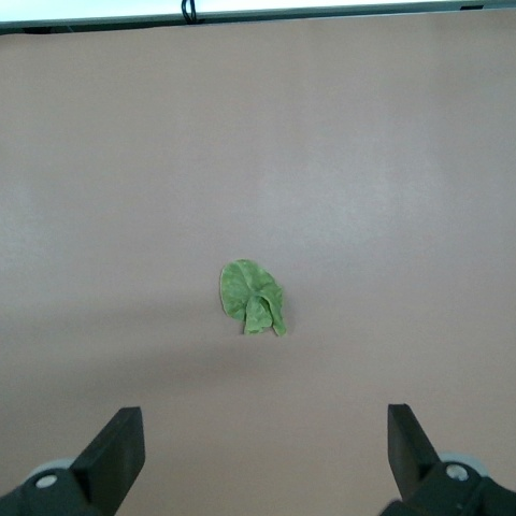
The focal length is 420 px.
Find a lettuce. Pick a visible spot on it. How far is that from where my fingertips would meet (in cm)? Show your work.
Where the fingertips would meet: at (266, 411), depth ~ 16.4 cm
Lettuce: at (252, 297), depth ~ 62.0 cm
Forward = object depth - fingertip depth = 62.0 - 16.4 = 45.6 cm
Right of the fingertips ~ -5.2 cm
Down from the fingertips ~ -0.4 cm
Straight-line distance = sqrt(forward**2 + right**2 + down**2) = sqrt(45.6**2 + (-5.2)**2 + (-0.4)**2) = 45.9 cm
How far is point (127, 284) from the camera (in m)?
0.62
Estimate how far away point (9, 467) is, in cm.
62.3
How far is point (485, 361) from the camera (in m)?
0.65
